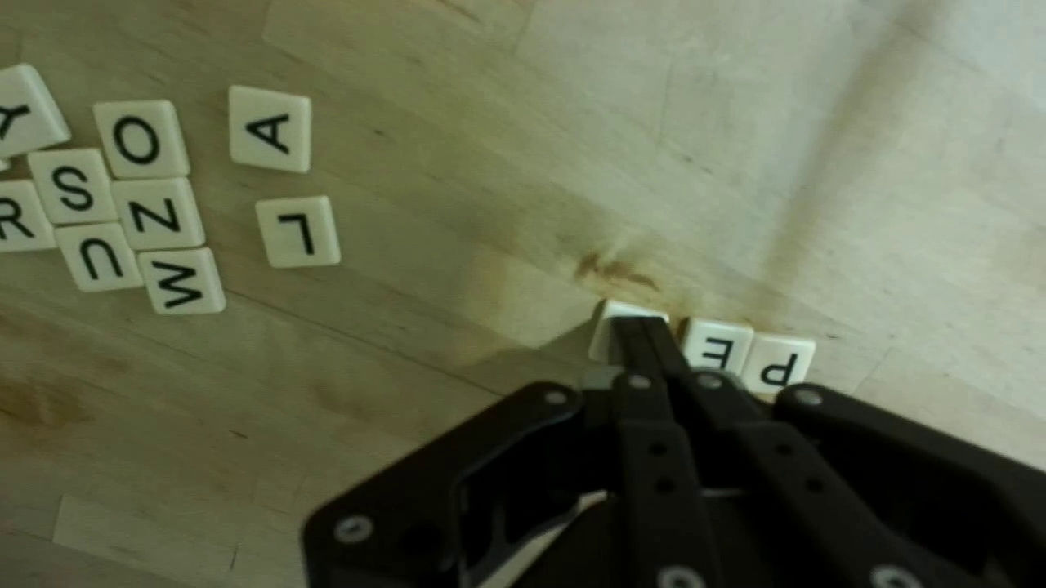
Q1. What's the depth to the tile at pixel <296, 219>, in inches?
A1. 6.2

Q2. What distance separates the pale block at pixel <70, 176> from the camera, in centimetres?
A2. 15.1

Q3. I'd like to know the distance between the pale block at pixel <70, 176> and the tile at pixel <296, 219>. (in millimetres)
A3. 55

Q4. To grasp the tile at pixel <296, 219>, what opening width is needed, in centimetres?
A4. 2.0

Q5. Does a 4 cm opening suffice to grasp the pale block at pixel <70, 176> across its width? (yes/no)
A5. yes

